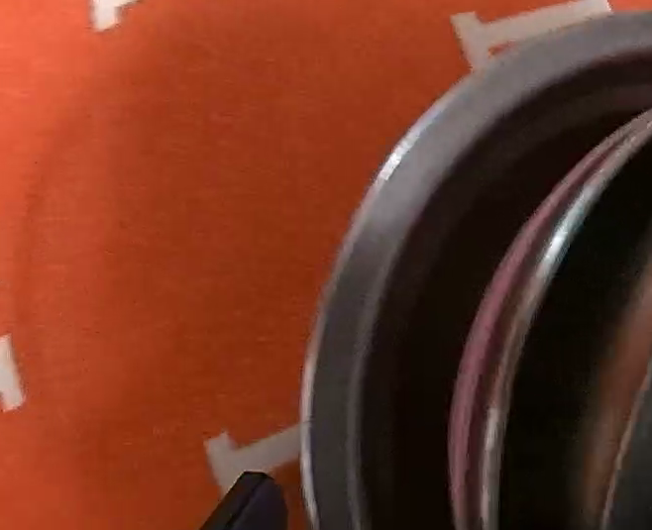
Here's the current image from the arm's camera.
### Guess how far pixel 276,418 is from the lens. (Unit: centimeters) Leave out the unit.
13.5

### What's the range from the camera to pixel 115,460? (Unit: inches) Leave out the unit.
5.3

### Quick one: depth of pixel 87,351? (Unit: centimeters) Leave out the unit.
13.8

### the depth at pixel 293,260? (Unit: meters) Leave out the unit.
0.140

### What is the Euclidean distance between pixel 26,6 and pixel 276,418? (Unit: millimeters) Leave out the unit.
134

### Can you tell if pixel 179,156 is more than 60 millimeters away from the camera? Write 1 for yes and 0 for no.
1

